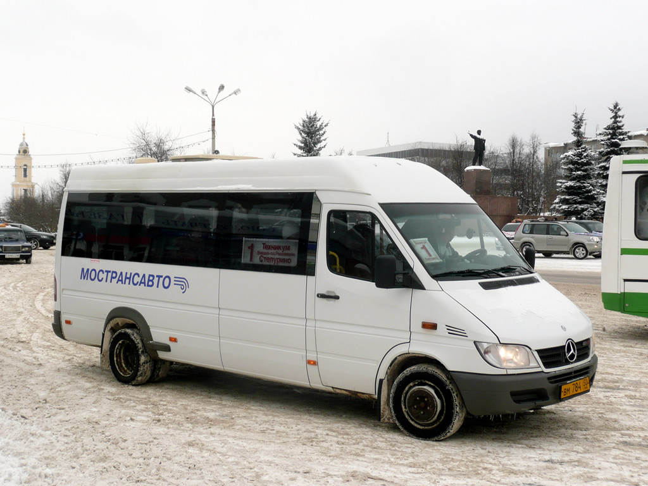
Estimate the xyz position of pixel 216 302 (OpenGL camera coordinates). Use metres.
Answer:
(-1.13, -0.62, -7.55)

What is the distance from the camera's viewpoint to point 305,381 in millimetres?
6895

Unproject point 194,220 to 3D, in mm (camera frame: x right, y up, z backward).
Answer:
(-1431, 248, -7953)

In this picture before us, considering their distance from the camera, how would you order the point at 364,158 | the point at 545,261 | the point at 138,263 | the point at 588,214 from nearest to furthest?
1. the point at 364,158
2. the point at 138,263
3. the point at 545,261
4. the point at 588,214

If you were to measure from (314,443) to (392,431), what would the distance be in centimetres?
83

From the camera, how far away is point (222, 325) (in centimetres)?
749

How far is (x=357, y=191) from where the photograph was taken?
6.62 metres

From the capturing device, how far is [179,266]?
796cm

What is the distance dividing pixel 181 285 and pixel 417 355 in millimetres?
3007

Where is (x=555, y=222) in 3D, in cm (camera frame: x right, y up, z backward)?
(1015, 90, -3155)

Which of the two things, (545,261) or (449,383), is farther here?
(545,261)

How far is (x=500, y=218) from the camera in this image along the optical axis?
4231cm

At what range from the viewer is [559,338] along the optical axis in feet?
19.5

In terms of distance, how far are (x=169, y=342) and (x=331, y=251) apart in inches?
96.2

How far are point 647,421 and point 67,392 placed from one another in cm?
598

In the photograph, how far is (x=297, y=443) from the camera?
5938 mm

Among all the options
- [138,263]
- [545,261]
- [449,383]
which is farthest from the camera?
[545,261]

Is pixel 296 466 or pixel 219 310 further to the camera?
pixel 219 310

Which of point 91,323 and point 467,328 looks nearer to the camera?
point 467,328

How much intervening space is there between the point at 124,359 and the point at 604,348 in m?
6.74

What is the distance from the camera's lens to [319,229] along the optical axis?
268 inches

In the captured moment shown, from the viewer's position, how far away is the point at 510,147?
74500mm

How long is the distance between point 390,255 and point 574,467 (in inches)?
84.2
